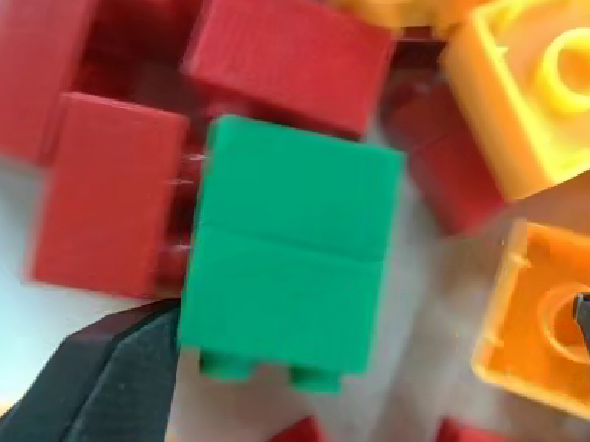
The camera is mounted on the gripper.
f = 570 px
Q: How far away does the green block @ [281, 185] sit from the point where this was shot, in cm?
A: 9.1 centimeters
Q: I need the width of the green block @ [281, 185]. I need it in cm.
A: 1.8 centimeters
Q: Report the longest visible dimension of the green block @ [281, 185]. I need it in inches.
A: 1.2 inches
